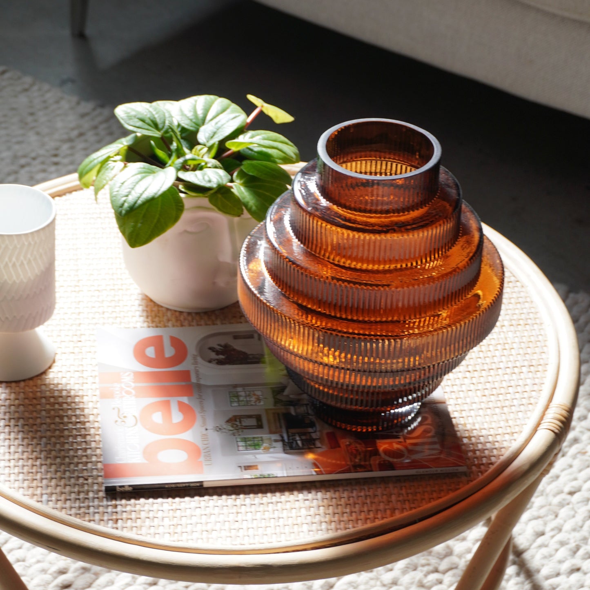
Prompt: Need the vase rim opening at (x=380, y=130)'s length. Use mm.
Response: 92

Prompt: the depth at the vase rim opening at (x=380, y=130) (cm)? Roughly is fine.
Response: 90

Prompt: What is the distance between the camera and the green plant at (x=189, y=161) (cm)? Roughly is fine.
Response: 100

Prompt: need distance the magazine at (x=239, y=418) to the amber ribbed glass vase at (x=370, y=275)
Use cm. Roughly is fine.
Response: 18

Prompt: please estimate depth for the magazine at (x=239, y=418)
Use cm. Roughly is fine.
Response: 96

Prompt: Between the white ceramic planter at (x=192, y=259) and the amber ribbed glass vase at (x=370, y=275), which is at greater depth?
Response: white ceramic planter

